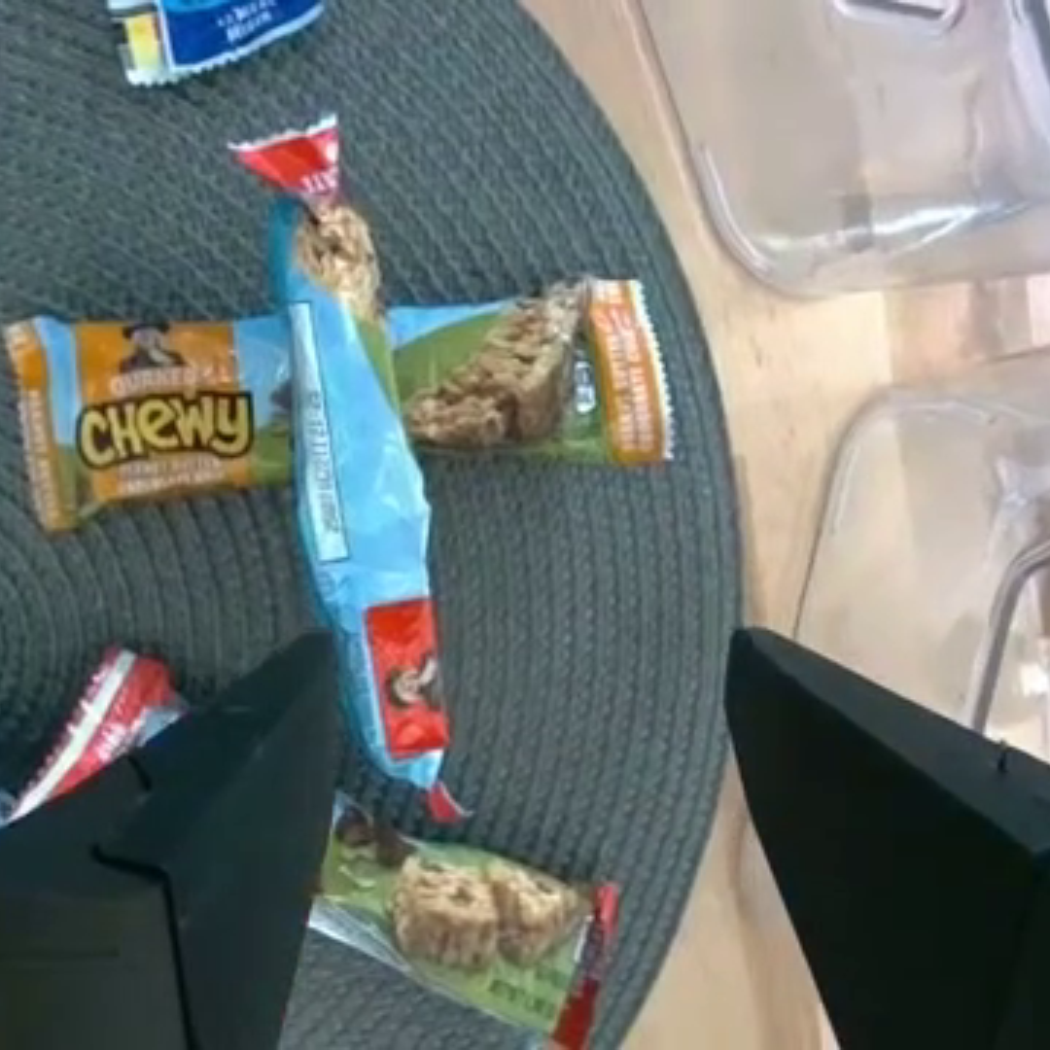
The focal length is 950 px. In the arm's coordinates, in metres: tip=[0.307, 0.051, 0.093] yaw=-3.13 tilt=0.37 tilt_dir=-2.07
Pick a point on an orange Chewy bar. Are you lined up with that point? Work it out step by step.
Orange Chewy bar: pixel (167, 424)
Spot straight below the gripper: (429, 592)
Gap right in the image ≈ -0.054 m
Gap up in the image ≈ 0.036 m
Image right, in the arm's axes = (cos(yaw), sin(yaw)) = (cos(-3.13), sin(-3.13)) = (-1.000, -0.012)
Image up, in the arm's axes = (-sin(yaw), cos(yaw)) = (0.012, -1.000)
Move = gap right · image right + gap up · image up = -0.054 · (-1.000, -0.012) + 0.036 · (0.012, -1.000) = (0.054, -0.035) m
New position = tip + move = (0.307, 0.051) + (0.054, -0.035) = (0.361, 0.016) m
Length of the move = √(0.054² + (-0.035)²) = 0.064 m
Lined up (within 0.02 m)? 0.064 ≥ 0.02, so no
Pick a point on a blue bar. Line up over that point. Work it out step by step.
Blue bar: pixel (360, 497)
Spot straight below the gripper: (429, 592)
Gap right in the image ≈ -0.019 m
Gap up in the image ≈ 0.021 m
Image right, in the arm's axes = (cos(yaw), sin(yaw)) = (cos(-3.13), sin(-3.13)) = (-1.000, -0.012)
Image up, in the arm's axes = (-sin(yaw), cos(yaw)) = (0.012, -1.000)
Move = gap right · image right + gap up · image up = -0.019 · (-1.000, -0.012) + 0.021 · (0.012, -1.000) = (0.019, -0.021) m
New position = tip + move = (0.307, 0.051) + (0.019, -0.021) = (0.326, 0.030) m
Length of the move = √(0.019² + (-0.021)²) = 0.028 m
Lined up before moving (within 0.02 m)? 0.028 ≥ 0.02, so no
